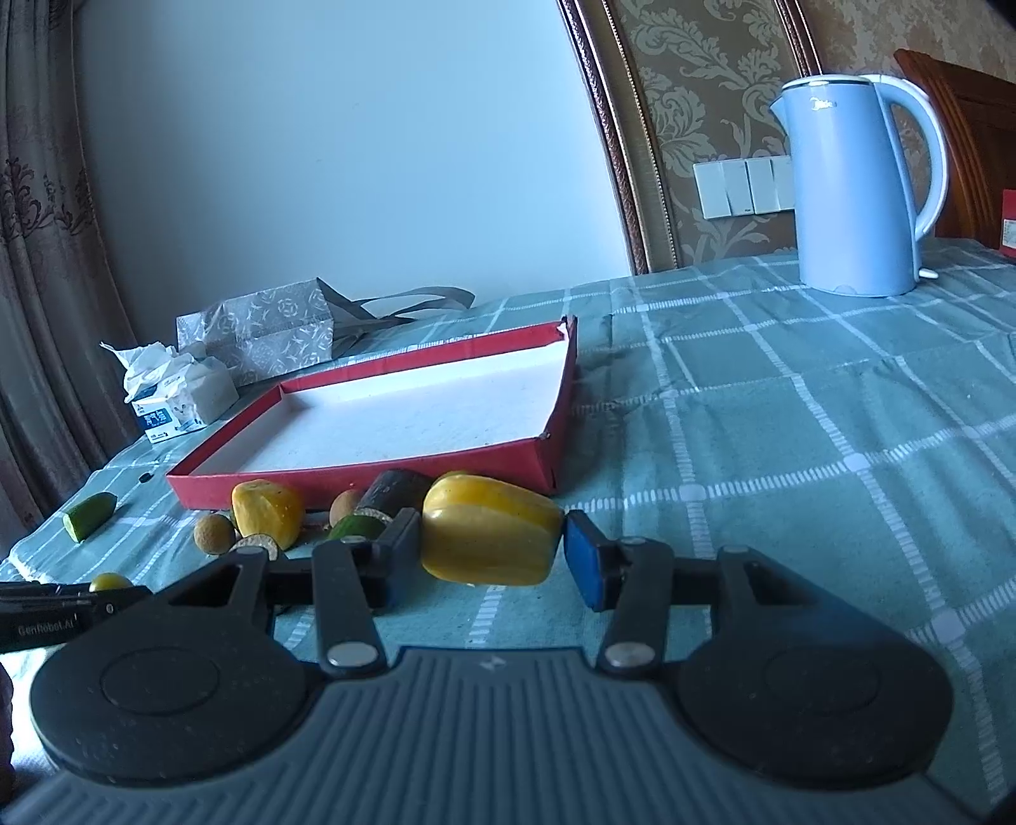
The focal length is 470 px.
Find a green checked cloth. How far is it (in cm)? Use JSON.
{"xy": [794, 445], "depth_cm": 21.1}
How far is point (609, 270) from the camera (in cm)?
77.1
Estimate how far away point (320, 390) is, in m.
0.465
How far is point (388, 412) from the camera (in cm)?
39.5
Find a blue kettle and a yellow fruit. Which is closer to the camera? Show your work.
Blue kettle: at (858, 184), depth ~ 32.0 cm
Yellow fruit: at (489, 540), depth ~ 12.7 cm
Compare the depths: 12.7 < 32.0
Closer: yellow fruit
